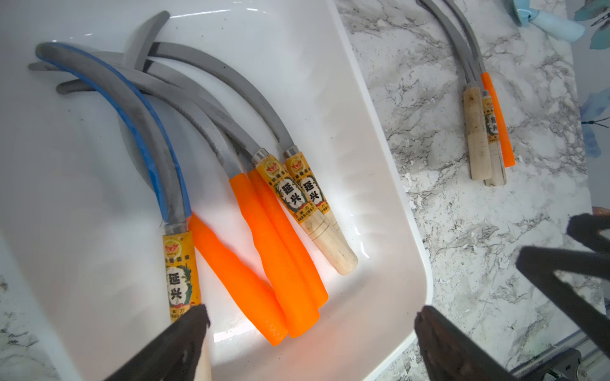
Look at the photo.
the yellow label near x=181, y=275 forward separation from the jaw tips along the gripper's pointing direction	61 millimetres.
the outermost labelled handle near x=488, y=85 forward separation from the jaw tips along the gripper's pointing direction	307 millimetres.
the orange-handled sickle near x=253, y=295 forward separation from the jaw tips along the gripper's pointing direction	68 millimetres.
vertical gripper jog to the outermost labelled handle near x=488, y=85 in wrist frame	Up: 79 millimetres.
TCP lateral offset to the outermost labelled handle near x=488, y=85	Right: 284 millimetres.
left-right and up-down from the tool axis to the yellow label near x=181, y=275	Left: 100 millimetres / down: 43 millimetres.
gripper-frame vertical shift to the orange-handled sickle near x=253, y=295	Down: 73 millimetres.
